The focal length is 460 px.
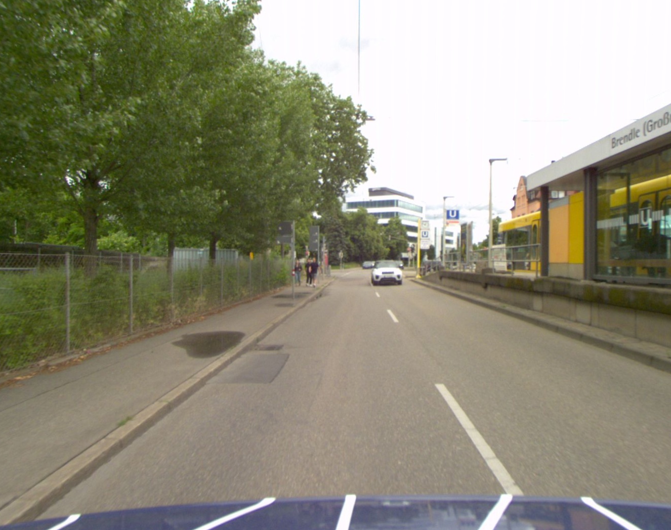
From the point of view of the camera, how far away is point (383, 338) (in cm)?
1017

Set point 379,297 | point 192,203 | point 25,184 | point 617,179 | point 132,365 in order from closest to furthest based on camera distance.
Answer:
point 25,184, point 132,365, point 617,179, point 192,203, point 379,297

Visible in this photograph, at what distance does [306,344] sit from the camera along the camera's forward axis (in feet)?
31.9

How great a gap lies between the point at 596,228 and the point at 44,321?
32.0ft

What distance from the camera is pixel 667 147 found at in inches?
268

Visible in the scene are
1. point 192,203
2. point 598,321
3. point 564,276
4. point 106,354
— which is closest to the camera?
point 106,354

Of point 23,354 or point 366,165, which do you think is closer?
point 23,354

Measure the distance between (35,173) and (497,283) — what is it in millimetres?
12454

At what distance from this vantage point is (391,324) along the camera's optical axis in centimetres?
1205

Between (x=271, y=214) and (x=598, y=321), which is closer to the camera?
(x=598, y=321)

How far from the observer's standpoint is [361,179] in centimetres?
4684

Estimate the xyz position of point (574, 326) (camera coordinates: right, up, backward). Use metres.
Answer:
(5.07, -1.31, -9.58)

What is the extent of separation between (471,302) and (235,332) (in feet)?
29.6

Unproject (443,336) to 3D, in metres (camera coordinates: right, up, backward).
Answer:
(2.42, -1.58, -10.18)

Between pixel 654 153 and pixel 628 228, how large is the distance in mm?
1341

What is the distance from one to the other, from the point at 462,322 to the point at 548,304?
7.24 ft

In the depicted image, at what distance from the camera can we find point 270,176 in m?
16.8

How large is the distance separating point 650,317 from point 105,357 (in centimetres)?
878

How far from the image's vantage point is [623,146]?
7.70 meters

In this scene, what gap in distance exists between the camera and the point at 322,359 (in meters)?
8.13

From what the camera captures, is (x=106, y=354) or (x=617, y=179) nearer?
(x=106, y=354)

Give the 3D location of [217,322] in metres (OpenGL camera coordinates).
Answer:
(-3.13, -1.54, -12.49)

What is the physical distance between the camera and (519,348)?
8451mm
